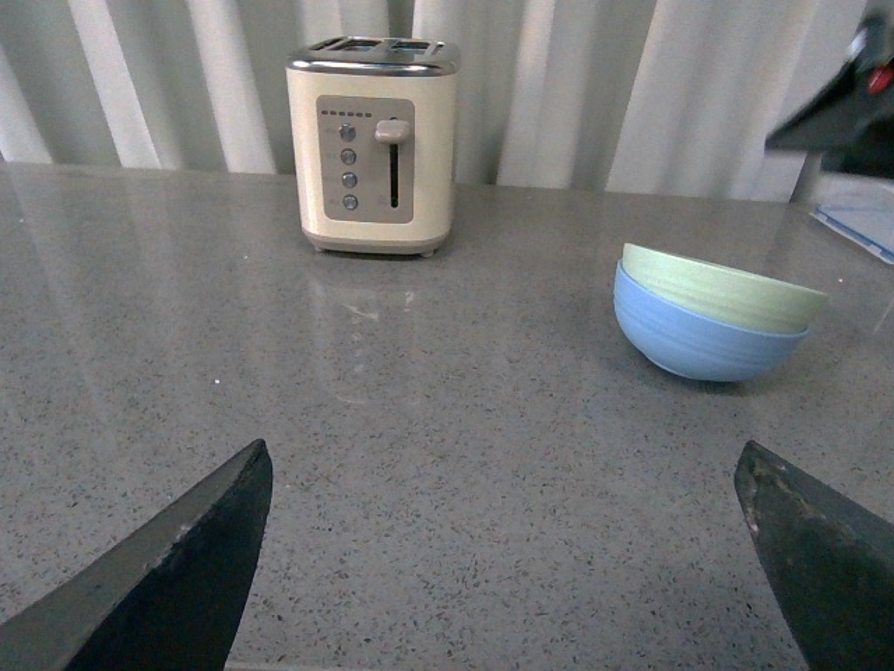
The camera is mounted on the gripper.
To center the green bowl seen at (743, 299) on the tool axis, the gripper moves 16.8 cm to the right and 7.2 cm down.
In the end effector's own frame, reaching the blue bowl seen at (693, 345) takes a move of 14.5 cm to the right, 10.4 cm down and 22.0 cm forward.
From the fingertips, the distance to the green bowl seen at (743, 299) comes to 28.5 cm.
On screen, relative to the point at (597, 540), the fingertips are higher.
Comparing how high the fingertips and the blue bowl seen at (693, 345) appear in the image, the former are lower.
